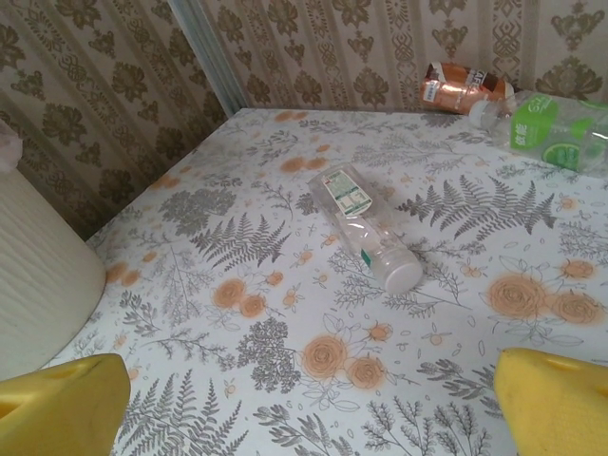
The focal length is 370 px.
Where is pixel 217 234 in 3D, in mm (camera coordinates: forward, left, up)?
(517, 125, -9)

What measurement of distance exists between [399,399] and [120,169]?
2.145 ft

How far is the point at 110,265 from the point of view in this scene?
0.551m

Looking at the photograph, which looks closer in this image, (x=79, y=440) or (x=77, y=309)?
(x=79, y=440)

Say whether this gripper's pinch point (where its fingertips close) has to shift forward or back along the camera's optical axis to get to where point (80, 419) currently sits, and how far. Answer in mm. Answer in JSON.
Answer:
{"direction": "back", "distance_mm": 17}

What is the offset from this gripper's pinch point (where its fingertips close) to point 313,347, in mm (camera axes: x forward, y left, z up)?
(249, -5, -75)

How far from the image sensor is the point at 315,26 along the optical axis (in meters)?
0.606

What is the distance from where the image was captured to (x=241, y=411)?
32.0 cm

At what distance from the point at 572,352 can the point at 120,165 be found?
738 mm

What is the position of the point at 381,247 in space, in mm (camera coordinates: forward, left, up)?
(340, -68, -18)

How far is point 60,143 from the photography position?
24.68 inches

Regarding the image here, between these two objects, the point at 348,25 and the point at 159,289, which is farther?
the point at 348,25

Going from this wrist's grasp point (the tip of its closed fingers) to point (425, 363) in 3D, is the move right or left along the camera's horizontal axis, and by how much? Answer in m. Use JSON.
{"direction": "right", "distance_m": 0.094}

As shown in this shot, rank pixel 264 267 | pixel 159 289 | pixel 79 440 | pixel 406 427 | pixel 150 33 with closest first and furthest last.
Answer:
1. pixel 79 440
2. pixel 406 427
3. pixel 264 267
4. pixel 159 289
5. pixel 150 33

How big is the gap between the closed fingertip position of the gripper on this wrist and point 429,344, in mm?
245

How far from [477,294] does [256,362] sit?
211 mm

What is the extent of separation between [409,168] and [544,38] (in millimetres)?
214

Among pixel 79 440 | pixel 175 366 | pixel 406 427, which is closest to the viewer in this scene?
pixel 79 440

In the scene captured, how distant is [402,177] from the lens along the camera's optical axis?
0.470 metres

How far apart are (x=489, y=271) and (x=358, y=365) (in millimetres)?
146

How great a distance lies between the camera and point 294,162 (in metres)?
0.582

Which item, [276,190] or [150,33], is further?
[150,33]

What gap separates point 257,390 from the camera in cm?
32.9

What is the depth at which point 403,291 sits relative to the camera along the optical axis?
33.9cm

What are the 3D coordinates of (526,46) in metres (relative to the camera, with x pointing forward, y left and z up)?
(0.450, -0.270, 0.223)

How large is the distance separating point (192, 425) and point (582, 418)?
33.3 centimetres

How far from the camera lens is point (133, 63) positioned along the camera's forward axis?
68.7 centimetres
